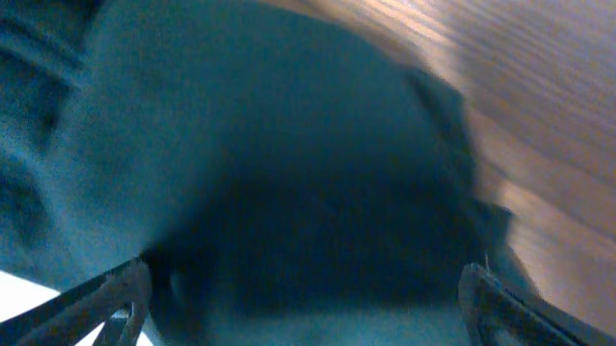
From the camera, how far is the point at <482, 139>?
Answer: about 200 millimeters
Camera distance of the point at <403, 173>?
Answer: about 187 millimeters
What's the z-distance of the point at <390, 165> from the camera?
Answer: about 186 millimeters
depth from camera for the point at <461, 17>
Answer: about 200 millimeters
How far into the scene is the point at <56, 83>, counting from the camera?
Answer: about 185 millimeters
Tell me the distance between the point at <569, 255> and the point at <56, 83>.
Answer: about 336 millimeters
